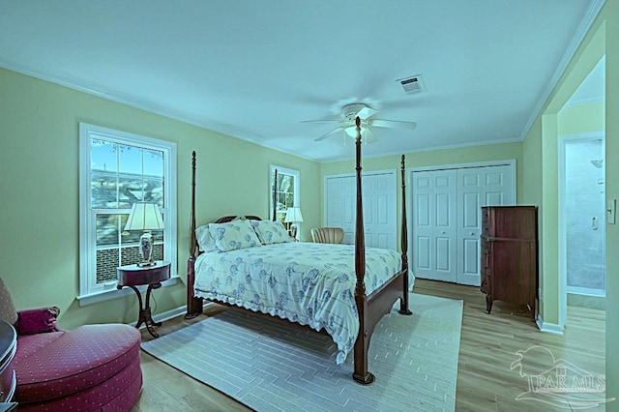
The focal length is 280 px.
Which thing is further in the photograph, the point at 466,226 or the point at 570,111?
the point at 466,226

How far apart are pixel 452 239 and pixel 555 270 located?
7.03 ft

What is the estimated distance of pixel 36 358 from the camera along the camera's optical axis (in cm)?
168

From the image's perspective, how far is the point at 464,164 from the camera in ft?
16.8

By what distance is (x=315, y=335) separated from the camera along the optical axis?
3059mm

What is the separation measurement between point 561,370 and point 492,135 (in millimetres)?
3480

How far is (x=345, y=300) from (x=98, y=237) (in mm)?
2605

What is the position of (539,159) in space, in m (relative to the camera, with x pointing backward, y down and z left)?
(-3.32, -0.55, -2.69)

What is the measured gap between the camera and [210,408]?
1.92 m

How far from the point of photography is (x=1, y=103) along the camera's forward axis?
2322mm

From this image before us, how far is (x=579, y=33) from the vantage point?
6.22ft

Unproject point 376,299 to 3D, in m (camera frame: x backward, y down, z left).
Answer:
(-2.62, 0.86, -0.62)

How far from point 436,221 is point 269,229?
3222 millimetres

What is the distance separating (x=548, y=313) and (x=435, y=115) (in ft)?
8.51

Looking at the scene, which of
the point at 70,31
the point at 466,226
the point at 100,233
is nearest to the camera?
the point at 70,31

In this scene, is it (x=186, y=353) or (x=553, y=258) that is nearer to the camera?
(x=186, y=353)

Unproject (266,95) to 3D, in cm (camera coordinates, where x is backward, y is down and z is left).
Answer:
(-300, -117, 46)

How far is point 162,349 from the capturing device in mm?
2689

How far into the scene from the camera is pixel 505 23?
1.85 metres

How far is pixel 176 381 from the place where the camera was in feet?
7.25

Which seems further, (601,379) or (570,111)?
(570,111)

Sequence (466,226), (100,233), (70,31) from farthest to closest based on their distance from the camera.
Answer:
(466,226) > (100,233) > (70,31)

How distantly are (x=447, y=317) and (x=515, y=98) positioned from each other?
8.64 feet
